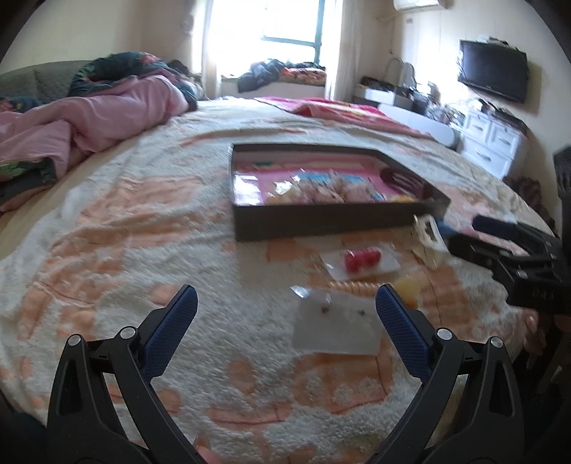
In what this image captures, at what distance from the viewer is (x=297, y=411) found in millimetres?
95

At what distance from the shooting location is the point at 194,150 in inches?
18.18

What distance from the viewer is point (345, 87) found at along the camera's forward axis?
2462mm

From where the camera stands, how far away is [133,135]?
23.07 inches

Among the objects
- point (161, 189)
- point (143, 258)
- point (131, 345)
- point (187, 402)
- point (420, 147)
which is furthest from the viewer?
point (420, 147)

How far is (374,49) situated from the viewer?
2.16 metres

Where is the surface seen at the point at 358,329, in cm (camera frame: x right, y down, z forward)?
(4.8, 6.6, 12.7)

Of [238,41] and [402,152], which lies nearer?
[402,152]

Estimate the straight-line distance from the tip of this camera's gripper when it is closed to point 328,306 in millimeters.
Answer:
31

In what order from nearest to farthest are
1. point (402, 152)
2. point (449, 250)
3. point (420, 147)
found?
point (449, 250) → point (402, 152) → point (420, 147)

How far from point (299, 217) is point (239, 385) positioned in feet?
0.50

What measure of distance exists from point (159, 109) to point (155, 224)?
720 millimetres

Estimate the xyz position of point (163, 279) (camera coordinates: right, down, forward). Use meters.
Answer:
(-0.101, 0.044, 0.160)

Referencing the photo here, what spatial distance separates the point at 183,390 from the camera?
95 mm

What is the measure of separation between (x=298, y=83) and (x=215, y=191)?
2.85 metres

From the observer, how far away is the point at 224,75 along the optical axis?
2.29 m

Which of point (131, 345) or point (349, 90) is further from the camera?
point (349, 90)

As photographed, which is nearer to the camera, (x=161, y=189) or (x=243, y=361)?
(x=243, y=361)

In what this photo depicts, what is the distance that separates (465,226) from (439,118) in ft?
6.96

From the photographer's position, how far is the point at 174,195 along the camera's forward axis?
0.950 feet

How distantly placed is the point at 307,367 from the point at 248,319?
0.170 feet

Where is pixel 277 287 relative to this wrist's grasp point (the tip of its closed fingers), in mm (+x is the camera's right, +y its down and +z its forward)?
(-6, 12, 36)

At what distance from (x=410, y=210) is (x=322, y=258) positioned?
0.14 meters

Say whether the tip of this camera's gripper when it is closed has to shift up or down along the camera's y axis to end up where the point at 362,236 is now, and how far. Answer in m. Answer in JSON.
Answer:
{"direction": "up", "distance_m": 0.025}

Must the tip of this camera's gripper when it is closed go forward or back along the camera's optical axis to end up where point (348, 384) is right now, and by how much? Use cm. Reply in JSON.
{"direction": "back", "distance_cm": 2.0}

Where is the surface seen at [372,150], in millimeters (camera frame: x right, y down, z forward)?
(187, -165, 424)

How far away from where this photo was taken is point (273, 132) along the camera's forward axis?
584mm
